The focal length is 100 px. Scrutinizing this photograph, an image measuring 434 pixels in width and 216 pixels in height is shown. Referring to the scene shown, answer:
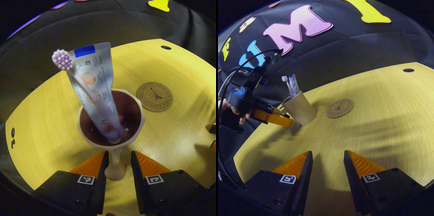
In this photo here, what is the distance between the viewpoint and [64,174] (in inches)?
2.56

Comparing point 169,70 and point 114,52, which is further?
point 114,52

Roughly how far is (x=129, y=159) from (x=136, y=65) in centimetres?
28.4

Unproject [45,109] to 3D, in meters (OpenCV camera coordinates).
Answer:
(-0.194, 0.005, 0.254)

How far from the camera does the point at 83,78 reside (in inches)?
3.08

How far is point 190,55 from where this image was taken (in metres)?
0.259

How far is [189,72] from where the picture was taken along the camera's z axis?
0.712 ft

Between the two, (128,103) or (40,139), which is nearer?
(128,103)

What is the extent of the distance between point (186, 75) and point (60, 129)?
404mm

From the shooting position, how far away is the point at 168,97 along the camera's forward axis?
195 millimetres

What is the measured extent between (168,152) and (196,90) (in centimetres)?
21.4

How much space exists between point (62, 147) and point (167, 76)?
34.6cm

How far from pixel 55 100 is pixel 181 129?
34.5 cm

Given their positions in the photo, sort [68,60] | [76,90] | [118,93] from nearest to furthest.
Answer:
1. [68,60]
2. [76,90]
3. [118,93]

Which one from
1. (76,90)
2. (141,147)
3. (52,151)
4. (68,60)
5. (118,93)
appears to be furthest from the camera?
(52,151)

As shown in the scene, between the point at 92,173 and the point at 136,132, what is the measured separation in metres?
0.069

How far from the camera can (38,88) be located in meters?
0.314

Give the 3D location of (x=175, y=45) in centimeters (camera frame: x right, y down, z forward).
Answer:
(33.6, -38.6, 31.0)

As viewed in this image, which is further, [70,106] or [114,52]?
[114,52]

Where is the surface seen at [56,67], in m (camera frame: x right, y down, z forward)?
(-0.194, -0.170, 0.292)

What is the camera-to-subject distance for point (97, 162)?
0.340ft

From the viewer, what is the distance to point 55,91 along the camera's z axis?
0.279 m

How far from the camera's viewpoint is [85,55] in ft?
0.226
